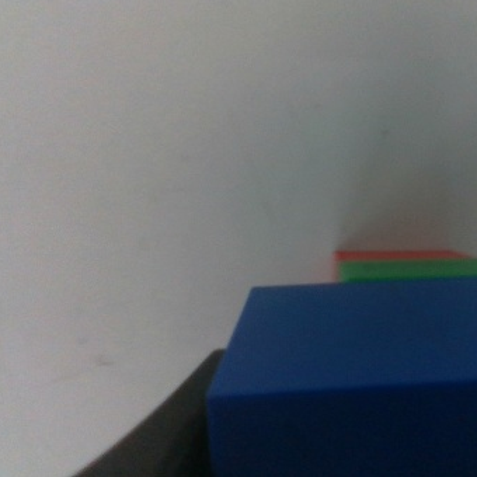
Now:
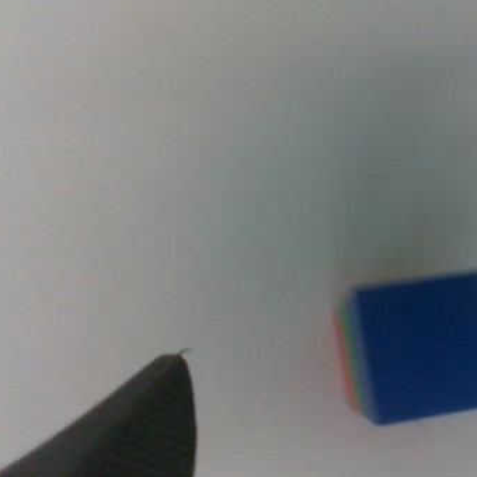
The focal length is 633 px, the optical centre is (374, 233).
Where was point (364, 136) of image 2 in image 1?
[408, 0]
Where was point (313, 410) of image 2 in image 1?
hidden
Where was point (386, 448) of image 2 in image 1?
hidden
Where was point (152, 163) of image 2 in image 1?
[97, 1]
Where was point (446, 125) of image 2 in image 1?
out of view
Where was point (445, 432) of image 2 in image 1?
hidden
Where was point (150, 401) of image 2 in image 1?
on the gripper
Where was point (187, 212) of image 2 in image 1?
[141, 81]
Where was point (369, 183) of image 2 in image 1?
[406, 72]
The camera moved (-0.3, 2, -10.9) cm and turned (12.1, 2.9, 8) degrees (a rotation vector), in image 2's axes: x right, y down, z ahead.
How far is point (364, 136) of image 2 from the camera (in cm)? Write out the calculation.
Same point in image 1: (408, 0)
Lens distortion: small
Without the rotation = (408, 0) rotated by (-12.1, -2.9, -8) degrees = (353, 142)
Shift in x = 353 - 364 = -11 px
Pixels from centre = 353 - 374 = -21 px
Depth = (focal length * move right - pixels from centre * move ahead) / shift = (633 * (-0.3) - (-21) * (-10.9)) / (-11) = (-189.9 - 228.9) / (-11) = -418.8 / (-11) = 38.1 cm
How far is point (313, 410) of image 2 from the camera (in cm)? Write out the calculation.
Same point in image 1: hidden, so can't triangulate
Estimated depth: about 35.4 cm
